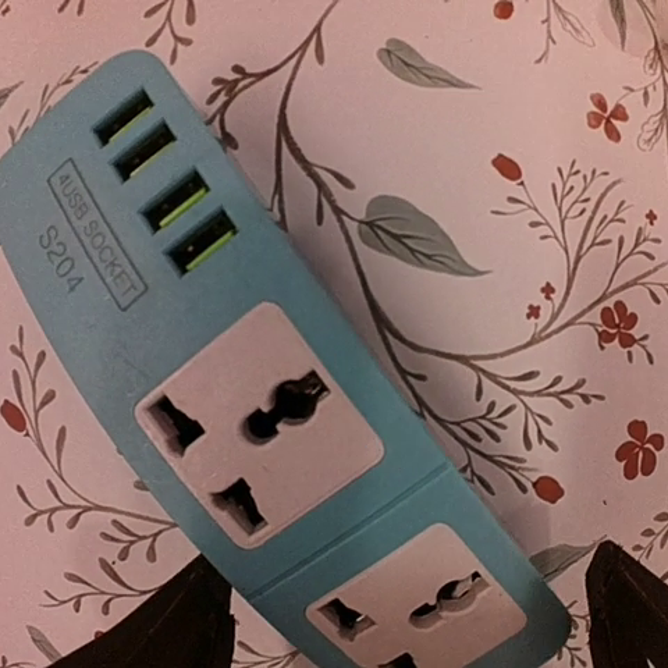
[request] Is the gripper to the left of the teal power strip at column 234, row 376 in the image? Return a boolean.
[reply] False
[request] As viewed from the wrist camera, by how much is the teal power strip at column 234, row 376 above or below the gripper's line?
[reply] Up: 4.9 cm.
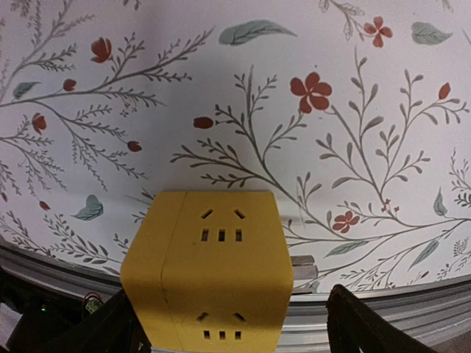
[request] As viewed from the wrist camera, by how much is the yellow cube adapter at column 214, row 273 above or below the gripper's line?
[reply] Up: 2.6 cm.
